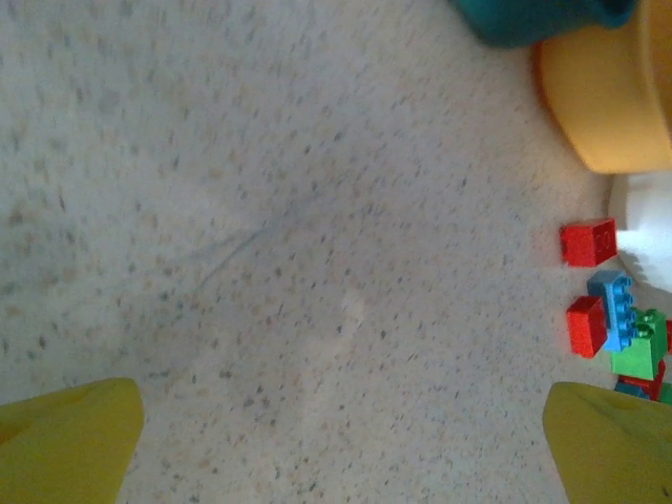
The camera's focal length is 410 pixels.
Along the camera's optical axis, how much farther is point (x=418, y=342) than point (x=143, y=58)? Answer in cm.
8.2 cm
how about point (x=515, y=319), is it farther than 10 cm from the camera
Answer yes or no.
Yes
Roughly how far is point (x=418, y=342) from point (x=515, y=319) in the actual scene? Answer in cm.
9.7 cm
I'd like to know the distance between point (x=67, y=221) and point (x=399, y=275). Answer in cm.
14.4 cm
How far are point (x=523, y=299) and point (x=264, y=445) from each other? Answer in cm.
20.5 cm
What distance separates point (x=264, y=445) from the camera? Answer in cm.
16.2 cm
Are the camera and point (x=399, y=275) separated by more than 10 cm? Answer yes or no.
Yes
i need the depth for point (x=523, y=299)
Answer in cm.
28.3 cm
